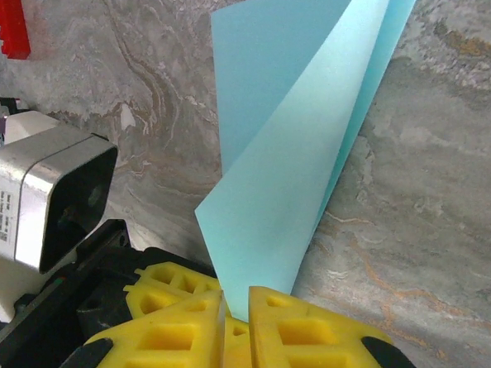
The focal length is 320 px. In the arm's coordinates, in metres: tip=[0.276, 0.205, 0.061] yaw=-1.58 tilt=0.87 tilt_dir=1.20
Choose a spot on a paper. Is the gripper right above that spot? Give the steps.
Paper: at (298, 173)
Where the gripper would land: (325, 259)
Gap right in the picture ≈ -0.003 m
Gap up in the picture ≈ 0.034 m
Picture right, in the arm's axes = (cos(yaw), sin(yaw)) = (cos(-1.58), sin(-1.58)) = (-0.009, -1.000)
Picture up, in the arm's axes = (-sin(yaw), cos(yaw)) = (1.000, -0.009)
Move = gap right × picture right + gap up × picture up = -0.003 × (-0.009, -1.000) + 0.034 × (1.000, -0.009) = (0.034, 0.003) m
Target = tip + move = (0.276, 0.205) + (0.034, 0.003) = (0.310, 0.208) m
Distance to move = √(0.034² + 0.003²) = 0.034 m
Lined up (within 0.02 m)? 0.034 ≥ 0.02, so no
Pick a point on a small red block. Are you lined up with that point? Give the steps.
Small red block: at (11, 24)
Where the gripper would land: (325, 259)
Gap right in the picture ≈ -0.385 m
Gap up in the picture ≈ 0.169 m
Picture right, in the arm's axes = (cos(yaw), sin(yaw)) = (cos(-1.58), sin(-1.58)) = (-0.009, -1.000)
Picture up, in the arm's axes = (-sin(yaw), cos(yaw)) = (1.000, -0.009)
Move = gap right × picture right + gap up × picture up = -0.385 × (-0.009, -1.000) + 0.169 × (1.000, -0.009) = (0.172, 0.383) m
Target = tip + move = (0.276, 0.205) + (0.172, 0.383) = (0.448, 0.588) m
Distance to move = √(0.172² + 0.383²) = 0.420 m
Lined up (within 0.02 m)? 0.420 ≥ 0.02, so no
